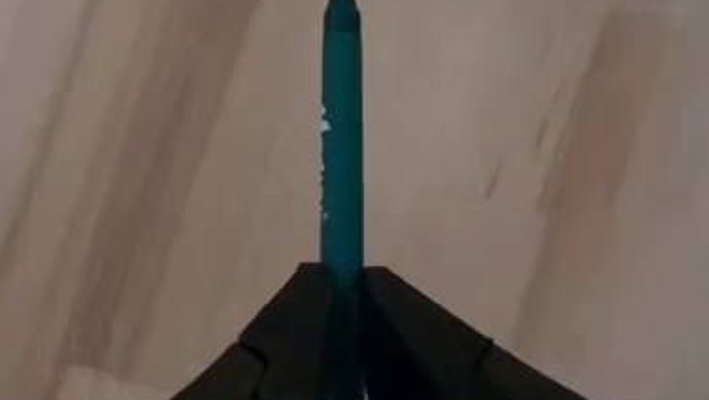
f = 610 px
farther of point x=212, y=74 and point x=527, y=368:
Point x=212, y=74
